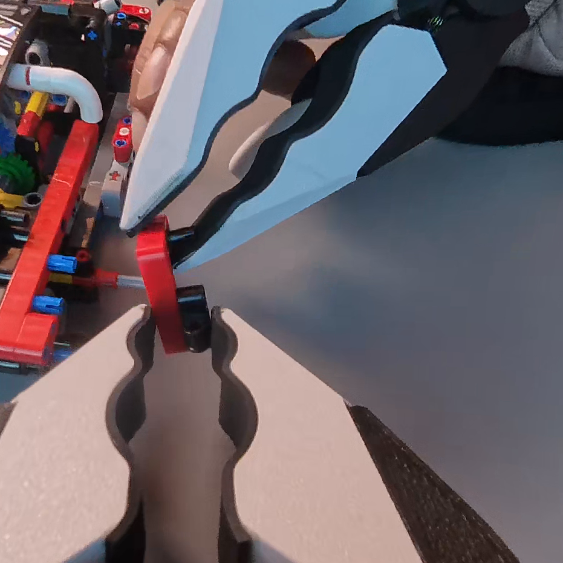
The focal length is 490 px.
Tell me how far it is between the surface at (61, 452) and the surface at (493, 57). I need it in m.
0.17
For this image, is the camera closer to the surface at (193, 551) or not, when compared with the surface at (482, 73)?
yes
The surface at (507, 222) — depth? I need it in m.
0.26
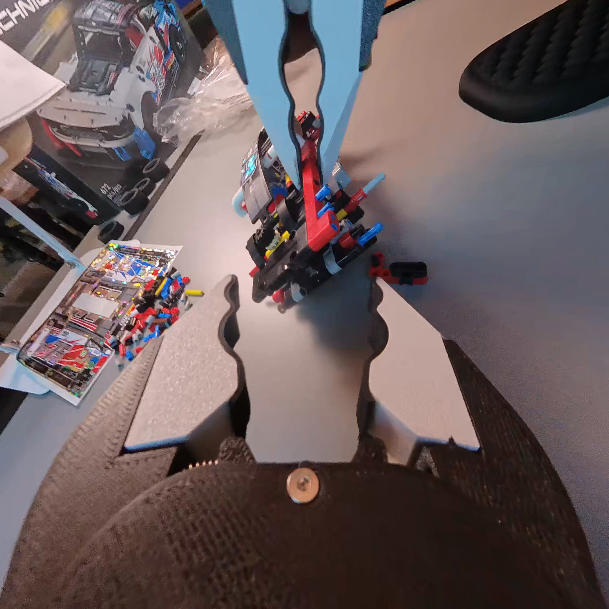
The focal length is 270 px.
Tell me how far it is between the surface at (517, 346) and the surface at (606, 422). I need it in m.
0.04
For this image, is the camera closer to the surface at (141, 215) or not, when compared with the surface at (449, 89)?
no
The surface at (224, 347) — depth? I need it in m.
0.09
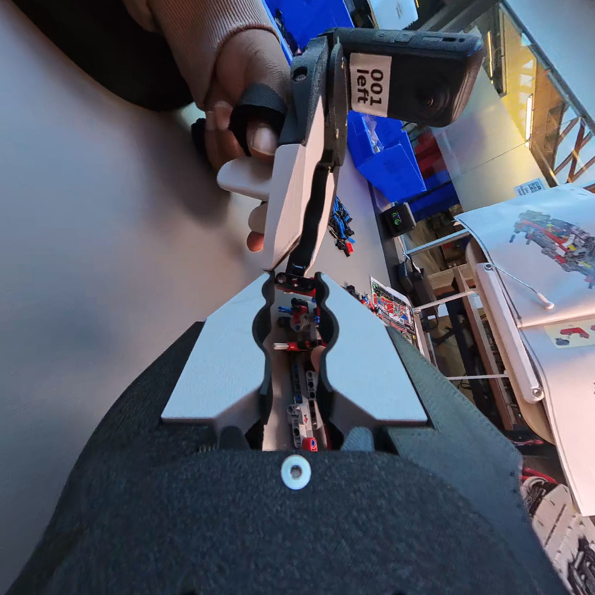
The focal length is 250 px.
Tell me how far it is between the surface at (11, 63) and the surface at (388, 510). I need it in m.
0.24
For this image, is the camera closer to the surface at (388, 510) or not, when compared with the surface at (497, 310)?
yes
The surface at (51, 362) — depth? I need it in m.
0.11
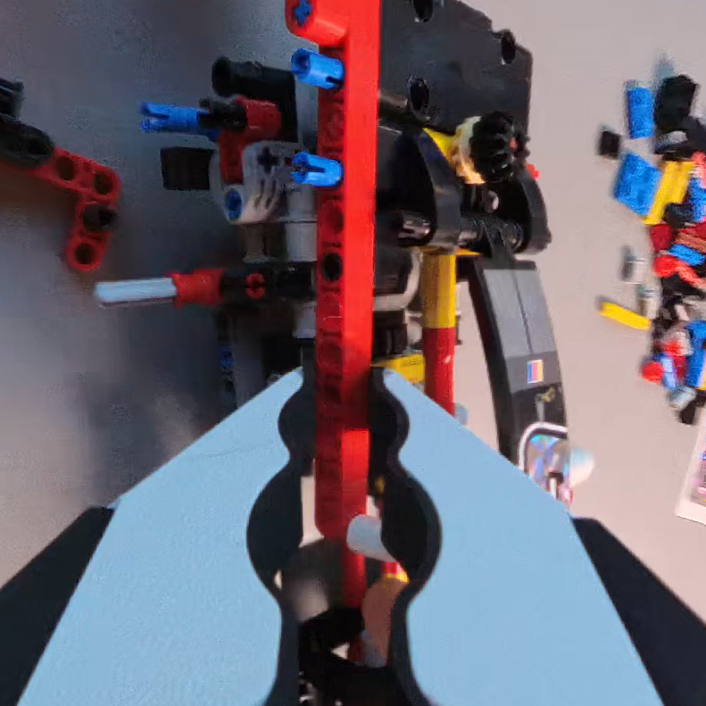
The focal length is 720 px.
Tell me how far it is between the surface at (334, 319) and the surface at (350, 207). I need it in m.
0.02
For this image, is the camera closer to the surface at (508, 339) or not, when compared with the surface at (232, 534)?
no
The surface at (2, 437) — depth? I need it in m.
0.16
